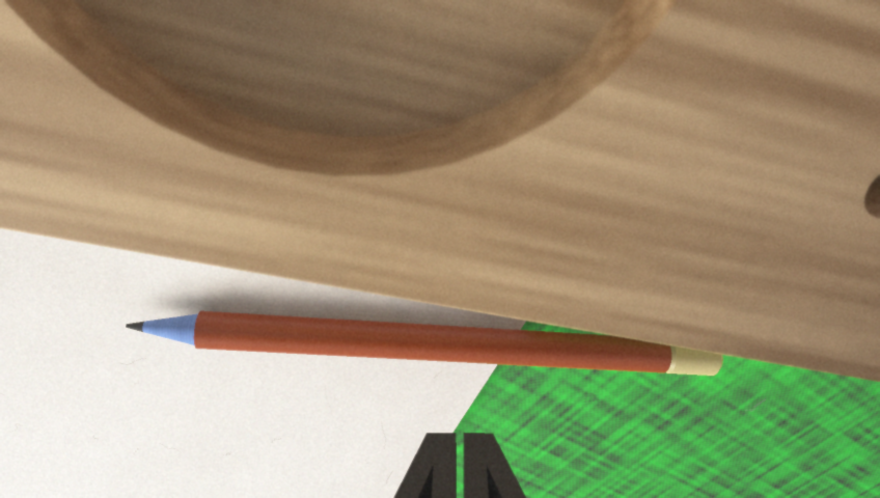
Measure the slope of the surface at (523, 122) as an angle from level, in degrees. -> around 90°
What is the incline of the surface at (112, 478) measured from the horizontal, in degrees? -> around 0°
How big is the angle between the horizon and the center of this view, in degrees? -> around 55°
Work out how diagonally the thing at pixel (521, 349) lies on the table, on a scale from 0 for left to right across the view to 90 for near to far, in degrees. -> around 8°
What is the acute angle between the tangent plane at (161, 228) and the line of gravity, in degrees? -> around 90°
